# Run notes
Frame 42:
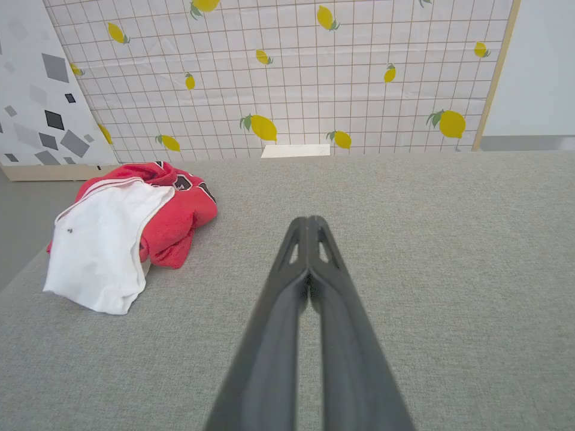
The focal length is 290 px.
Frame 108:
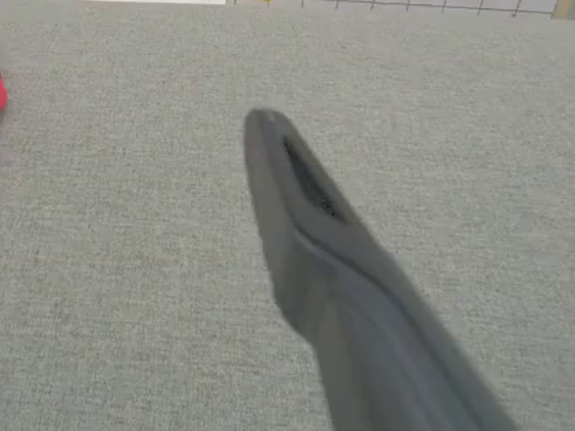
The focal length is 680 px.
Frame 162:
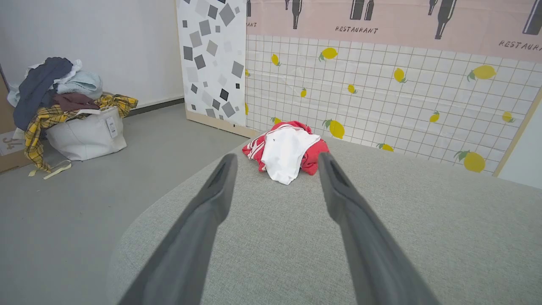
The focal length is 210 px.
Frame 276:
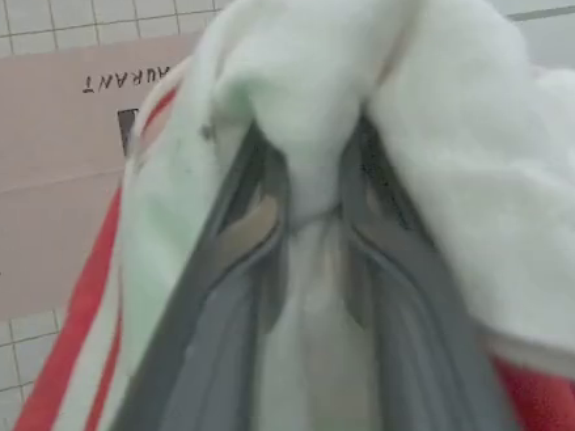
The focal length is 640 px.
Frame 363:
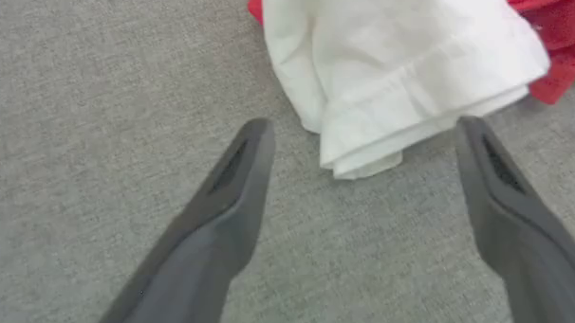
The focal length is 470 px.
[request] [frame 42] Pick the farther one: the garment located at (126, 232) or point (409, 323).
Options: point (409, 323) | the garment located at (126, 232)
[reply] the garment located at (126, 232)
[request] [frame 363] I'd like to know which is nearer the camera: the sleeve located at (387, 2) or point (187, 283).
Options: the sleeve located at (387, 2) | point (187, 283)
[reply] point (187, 283)
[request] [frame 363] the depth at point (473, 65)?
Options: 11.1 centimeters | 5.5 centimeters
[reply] 11.1 centimeters
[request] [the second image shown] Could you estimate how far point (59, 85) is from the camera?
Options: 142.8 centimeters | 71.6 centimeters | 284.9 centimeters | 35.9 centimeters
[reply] 35.9 centimeters
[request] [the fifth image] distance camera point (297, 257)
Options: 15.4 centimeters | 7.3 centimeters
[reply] 15.4 centimeters
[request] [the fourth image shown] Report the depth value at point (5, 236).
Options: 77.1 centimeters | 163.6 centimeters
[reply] 77.1 centimeters
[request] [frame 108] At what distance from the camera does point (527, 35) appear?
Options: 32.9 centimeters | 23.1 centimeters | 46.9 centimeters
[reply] 46.9 centimeters
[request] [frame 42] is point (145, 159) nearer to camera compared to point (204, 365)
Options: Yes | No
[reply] No
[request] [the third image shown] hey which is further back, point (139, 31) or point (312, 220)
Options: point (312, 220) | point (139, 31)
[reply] point (139, 31)
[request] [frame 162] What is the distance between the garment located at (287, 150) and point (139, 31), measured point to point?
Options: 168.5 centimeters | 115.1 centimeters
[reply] 168.5 centimeters
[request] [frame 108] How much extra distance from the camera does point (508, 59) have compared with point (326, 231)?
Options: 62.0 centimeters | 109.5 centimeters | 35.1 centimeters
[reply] 35.1 centimeters
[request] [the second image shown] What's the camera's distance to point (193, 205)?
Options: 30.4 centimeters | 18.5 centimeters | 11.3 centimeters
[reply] 30.4 centimeters
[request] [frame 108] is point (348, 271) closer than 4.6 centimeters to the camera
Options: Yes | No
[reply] No
